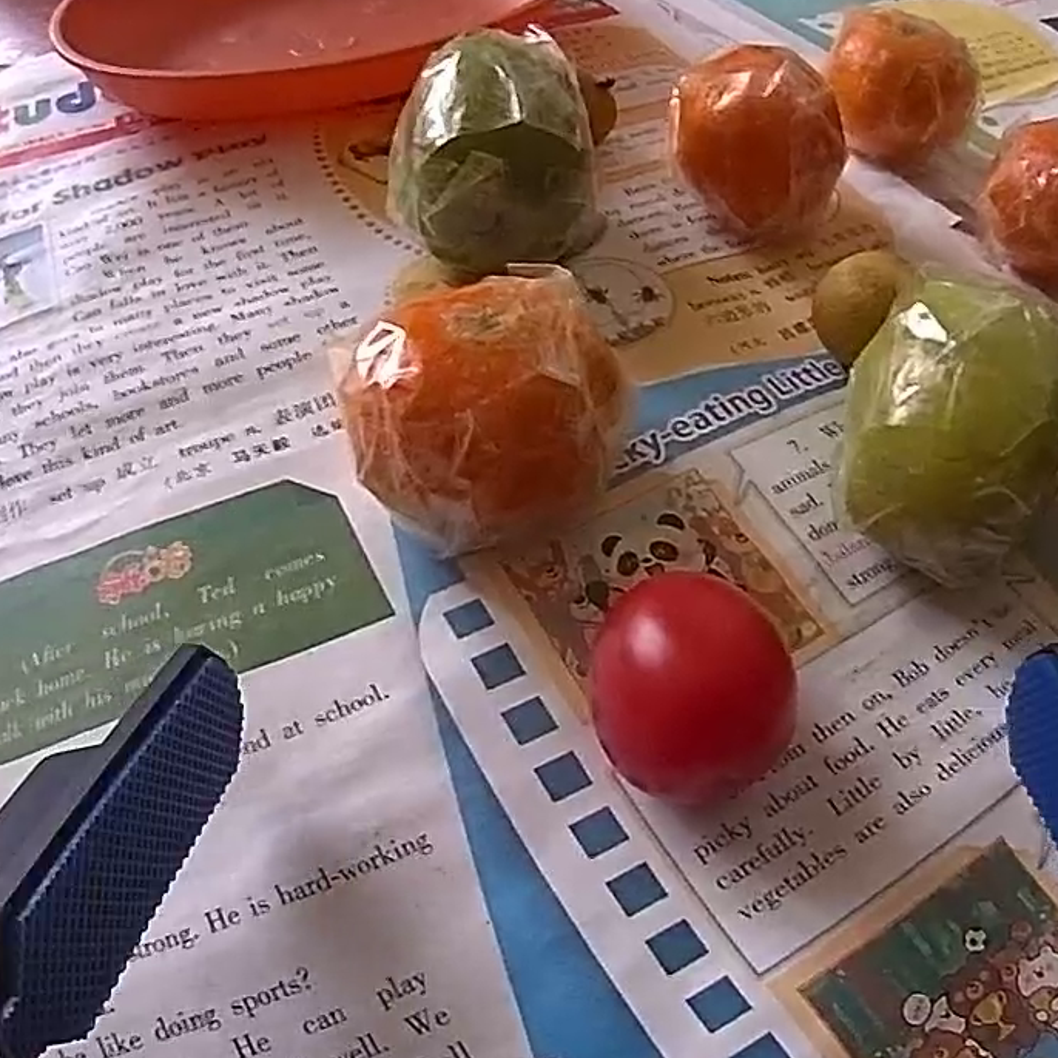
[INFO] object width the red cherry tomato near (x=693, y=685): 2.5cm
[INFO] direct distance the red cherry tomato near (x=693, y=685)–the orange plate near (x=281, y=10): 26.1cm
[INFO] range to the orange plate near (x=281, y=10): 27.7cm
